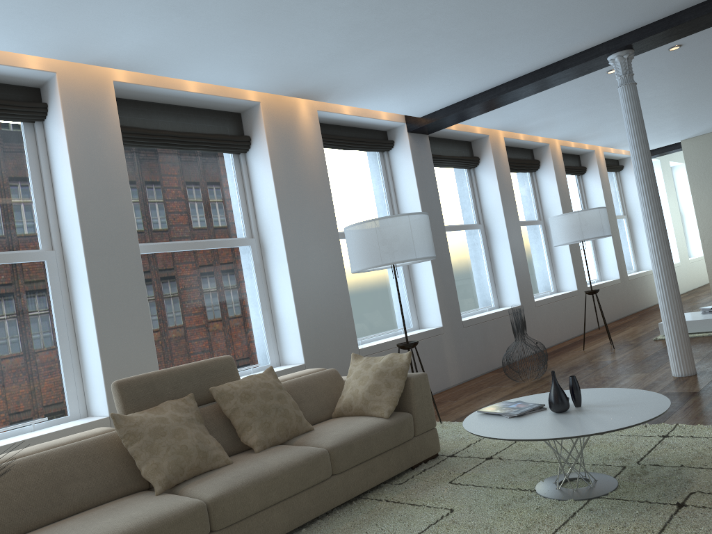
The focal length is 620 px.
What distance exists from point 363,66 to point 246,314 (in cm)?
231

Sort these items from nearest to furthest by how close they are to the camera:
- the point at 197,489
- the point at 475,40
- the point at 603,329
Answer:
the point at 197,489 → the point at 475,40 → the point at 603,329

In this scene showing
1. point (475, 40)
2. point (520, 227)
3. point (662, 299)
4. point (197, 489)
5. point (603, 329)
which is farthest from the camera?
point (603, 329)

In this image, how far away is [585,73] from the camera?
5.91 metres

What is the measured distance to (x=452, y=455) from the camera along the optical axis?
4089 millimetres

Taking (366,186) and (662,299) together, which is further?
(366,186)

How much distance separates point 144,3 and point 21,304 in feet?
6.87

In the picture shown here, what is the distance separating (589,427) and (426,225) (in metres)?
2.35

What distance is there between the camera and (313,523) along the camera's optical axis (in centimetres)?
327

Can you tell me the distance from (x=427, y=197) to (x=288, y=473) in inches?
175

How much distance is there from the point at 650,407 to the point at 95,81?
13.3 ft

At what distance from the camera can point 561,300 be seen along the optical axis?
910 cm

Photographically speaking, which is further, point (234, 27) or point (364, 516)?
point (234, 27)

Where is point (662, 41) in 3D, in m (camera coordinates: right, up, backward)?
(2.67, 1.96, -5.37)

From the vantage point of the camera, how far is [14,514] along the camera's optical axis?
2.73 m

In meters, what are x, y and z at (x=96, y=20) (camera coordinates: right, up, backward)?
(-1.50, 1.42, -3.56)

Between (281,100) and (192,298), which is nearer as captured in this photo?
(192,298)

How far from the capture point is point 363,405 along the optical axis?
3995 mm

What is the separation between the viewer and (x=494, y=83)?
608 centimetres

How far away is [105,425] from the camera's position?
4005mm

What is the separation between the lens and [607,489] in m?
3.02

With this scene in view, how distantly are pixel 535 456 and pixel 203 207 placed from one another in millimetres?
3283

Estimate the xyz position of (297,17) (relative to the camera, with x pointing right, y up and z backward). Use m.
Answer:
(-0.38, 1.60, -3.95)
